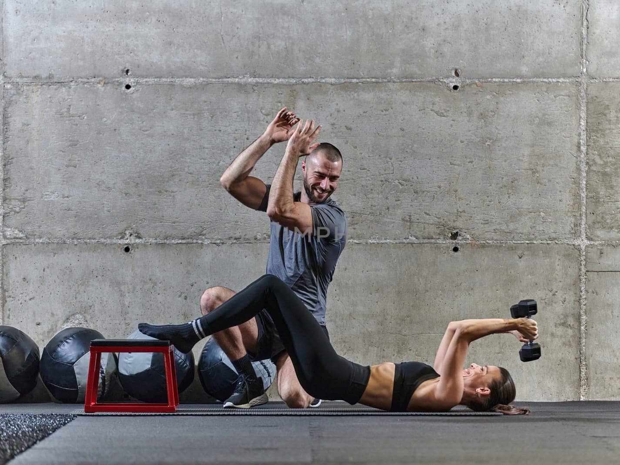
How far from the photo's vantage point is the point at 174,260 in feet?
13.4

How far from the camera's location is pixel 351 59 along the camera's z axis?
4121mm

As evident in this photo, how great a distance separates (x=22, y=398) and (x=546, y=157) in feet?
11.7

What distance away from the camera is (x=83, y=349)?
348cm

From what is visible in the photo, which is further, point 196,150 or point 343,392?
point 196,150

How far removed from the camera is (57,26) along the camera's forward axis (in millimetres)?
4192

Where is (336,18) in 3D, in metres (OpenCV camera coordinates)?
(0.17, -1.41, 4.14)

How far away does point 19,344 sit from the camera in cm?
358

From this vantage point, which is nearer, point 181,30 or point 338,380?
point 338,380

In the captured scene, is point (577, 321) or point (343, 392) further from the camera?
point (577, 321)

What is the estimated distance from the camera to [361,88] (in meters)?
4.11

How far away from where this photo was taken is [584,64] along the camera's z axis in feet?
13.5

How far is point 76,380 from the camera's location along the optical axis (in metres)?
3.45

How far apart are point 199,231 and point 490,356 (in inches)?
80.2

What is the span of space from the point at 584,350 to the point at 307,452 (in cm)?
263

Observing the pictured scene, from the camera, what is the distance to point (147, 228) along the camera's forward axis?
411cm

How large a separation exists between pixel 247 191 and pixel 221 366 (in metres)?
1.01

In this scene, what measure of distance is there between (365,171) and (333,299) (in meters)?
0.86

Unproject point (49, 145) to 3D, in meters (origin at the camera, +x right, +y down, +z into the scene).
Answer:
(-1.71, -0.57, 4.16)

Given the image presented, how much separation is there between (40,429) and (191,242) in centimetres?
180

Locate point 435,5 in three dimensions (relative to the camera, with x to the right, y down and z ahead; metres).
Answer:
(0.83, -1.50, 4.14)
